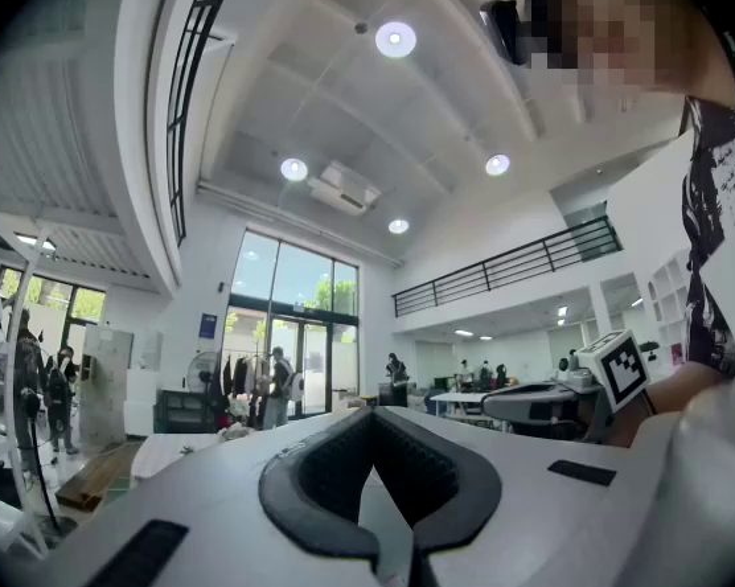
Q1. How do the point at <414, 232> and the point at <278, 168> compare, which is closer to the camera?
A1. the point at <278, 168>

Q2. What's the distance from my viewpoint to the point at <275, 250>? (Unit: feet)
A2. approx. 16.9 ft

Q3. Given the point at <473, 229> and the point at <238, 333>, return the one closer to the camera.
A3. the point at <238, 333>

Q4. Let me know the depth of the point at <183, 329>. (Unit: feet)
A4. approx. 9.9 ft

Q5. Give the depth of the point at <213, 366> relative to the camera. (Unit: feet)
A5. approx. 10.2 ft

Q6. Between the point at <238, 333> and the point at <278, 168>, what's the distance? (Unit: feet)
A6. approx. 13.4 ft

